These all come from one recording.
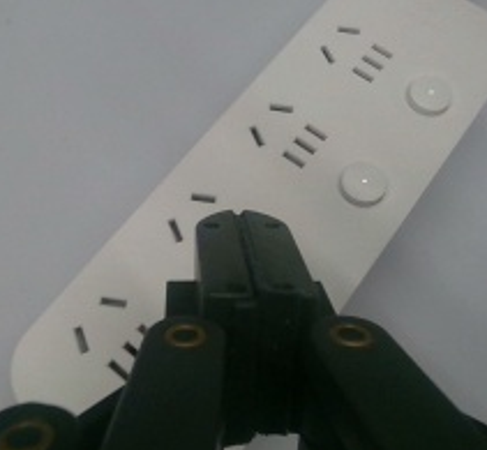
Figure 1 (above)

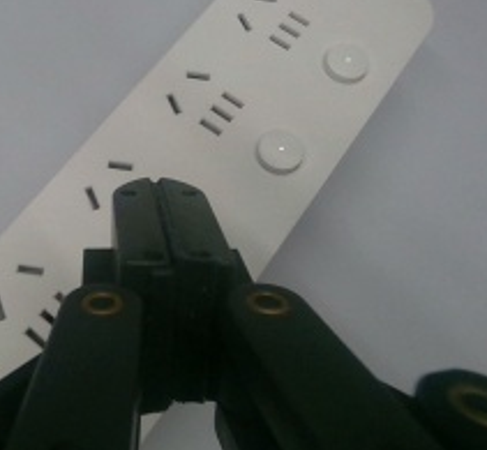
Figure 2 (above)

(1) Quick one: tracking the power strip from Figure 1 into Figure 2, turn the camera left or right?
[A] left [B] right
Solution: A
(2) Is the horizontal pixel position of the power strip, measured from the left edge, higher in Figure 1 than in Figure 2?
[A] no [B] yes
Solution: B
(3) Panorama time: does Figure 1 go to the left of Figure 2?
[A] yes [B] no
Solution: A
